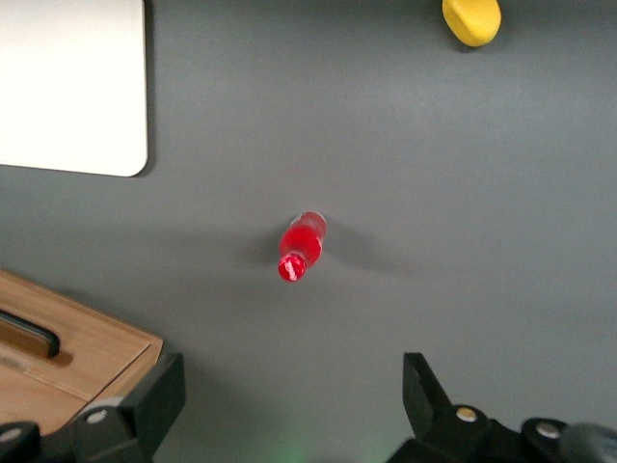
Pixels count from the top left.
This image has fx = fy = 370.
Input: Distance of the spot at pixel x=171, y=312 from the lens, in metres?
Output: Close to 0.601 metres.
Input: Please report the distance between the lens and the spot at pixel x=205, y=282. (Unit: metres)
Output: Its depth is about 0.584 metres.
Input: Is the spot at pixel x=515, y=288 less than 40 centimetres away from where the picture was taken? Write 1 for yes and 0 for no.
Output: 0
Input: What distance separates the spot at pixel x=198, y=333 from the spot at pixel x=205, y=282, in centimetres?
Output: I get 9.2 centimetres.
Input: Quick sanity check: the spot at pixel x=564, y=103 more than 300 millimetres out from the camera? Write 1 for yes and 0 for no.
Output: 1
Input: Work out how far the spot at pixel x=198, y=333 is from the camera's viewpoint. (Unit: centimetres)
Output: Its depth is about 60.6 centimetres.
